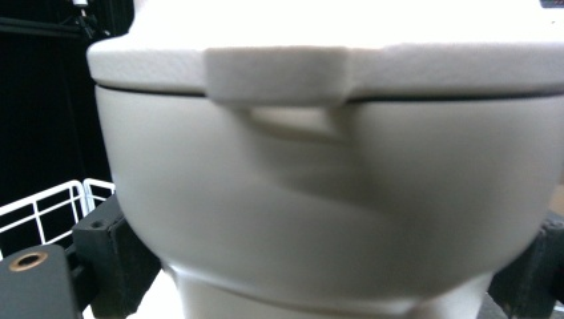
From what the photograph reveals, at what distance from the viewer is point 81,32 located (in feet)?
3.496

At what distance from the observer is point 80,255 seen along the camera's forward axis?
0.231 feet

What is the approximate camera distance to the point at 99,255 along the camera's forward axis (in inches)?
2.73
